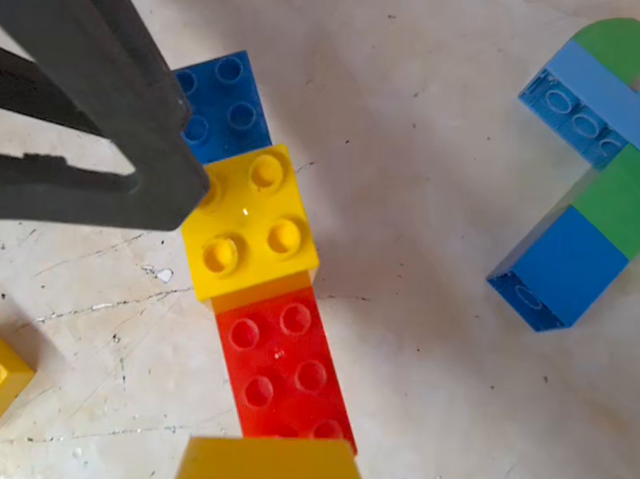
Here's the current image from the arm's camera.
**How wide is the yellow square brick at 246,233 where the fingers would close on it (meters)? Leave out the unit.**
0.031

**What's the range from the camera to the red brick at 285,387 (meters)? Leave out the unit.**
0.167

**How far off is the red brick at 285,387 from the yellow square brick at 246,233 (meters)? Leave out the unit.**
0.050

